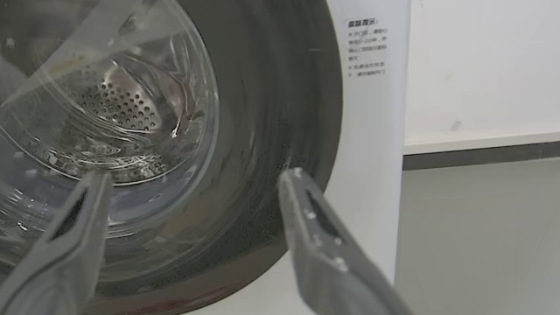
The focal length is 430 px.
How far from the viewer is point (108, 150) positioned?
46.5 cm

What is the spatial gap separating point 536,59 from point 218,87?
886 mm

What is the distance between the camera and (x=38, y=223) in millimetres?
448

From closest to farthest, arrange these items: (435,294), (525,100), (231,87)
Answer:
(231,87) → (435,294) → (525,100)

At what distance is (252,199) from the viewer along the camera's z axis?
40.3cm

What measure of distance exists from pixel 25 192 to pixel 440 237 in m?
0.772

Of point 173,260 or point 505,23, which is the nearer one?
point 173,260

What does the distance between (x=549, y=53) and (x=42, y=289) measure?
3.734 ft

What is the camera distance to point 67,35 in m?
0.391

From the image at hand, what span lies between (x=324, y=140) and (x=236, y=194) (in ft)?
0.328

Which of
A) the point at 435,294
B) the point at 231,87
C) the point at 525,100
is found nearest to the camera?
the point at 231,87

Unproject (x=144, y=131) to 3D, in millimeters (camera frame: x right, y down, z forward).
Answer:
(-144, -29, 450)

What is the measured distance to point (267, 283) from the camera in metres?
0.497

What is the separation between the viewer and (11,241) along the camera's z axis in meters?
0.447

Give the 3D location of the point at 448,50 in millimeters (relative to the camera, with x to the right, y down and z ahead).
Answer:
(349, -229, 1007)

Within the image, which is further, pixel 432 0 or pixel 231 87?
pixel 432 0

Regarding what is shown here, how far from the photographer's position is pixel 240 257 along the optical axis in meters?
0.433

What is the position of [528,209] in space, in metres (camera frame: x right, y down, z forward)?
(0.493, 0.105, 0.985)

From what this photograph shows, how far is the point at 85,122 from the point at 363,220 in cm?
31.0

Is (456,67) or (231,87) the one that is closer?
(231,87)

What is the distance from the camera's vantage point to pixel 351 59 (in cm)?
36.7

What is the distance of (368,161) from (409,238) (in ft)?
1.869

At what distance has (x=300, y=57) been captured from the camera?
0.330 m
